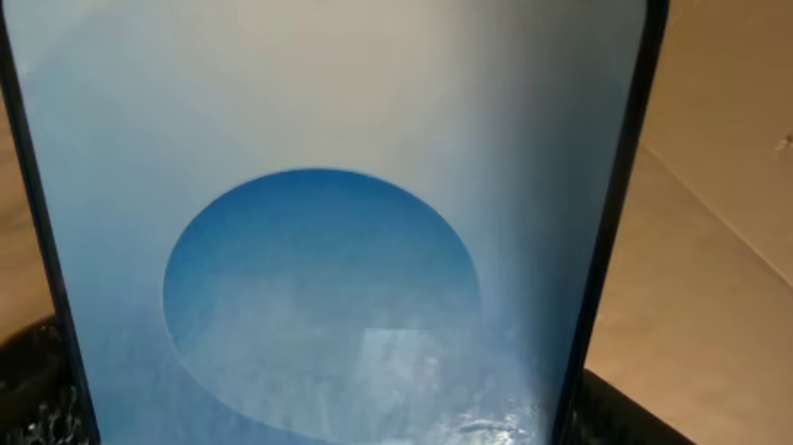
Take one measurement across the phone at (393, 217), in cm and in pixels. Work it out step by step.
True size ≈ 7.4 cm
Endpoints: (34, 217), (618, 217)
Size in the image = 618 - 34 = 584 px
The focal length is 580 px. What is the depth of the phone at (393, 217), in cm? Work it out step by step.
Distance = focal length · true size / size in the image = 580 · 7.4 / 584 = 7.3 cm
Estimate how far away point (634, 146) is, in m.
0.069
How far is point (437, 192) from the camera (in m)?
0.071
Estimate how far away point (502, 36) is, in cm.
6.4
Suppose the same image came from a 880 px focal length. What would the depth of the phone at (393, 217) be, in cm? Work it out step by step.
Distance = focal length · true size / size in the image = 880 · 7.4 / 584 = 11.2 cm
